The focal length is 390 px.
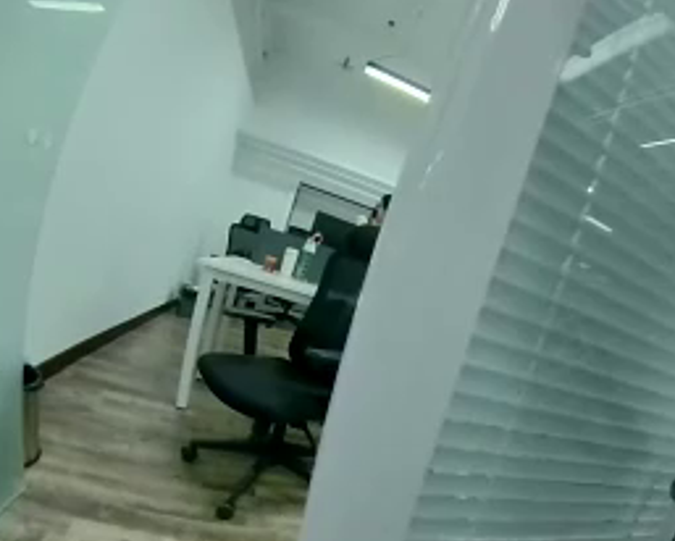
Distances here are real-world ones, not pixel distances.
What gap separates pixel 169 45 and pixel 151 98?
0.352m

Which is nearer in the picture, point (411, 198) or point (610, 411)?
point (411, 198)

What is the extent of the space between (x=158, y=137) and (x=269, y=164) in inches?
82.71

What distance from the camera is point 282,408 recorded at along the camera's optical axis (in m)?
1.453

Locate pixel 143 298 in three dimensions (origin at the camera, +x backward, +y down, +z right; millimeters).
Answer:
(-3408, 181, -1627)

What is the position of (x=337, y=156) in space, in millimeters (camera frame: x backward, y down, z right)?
(-4816, -1332, -29)

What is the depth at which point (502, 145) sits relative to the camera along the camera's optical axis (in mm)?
235

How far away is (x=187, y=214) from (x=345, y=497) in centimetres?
409.8

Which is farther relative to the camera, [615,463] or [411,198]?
[615,463]

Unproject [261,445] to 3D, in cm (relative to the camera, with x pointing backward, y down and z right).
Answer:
(-177.9, 78.4, -38.6)

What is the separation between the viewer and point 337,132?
480.2 centimetres

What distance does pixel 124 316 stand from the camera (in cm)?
311.2

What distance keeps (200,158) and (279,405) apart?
311.9 cm

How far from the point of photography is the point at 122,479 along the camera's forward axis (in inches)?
56.21

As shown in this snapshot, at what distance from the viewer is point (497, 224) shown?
238mm

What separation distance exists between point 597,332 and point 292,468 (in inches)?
68.44

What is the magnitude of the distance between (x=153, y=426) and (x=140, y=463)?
1.151 feet

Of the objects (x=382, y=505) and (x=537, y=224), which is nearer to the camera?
(x=382, y=505)

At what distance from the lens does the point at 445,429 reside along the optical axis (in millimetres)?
271

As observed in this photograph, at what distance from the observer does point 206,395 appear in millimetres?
2466

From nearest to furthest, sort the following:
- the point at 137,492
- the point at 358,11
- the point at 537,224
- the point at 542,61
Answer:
1. the point at 542,61
2. the point at 537,224
3. the point at 137,492
4. the point at 358,11

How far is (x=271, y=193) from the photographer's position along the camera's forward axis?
5.021 m

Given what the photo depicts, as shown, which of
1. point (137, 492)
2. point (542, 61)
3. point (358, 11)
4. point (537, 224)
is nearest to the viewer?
point (542, 61)
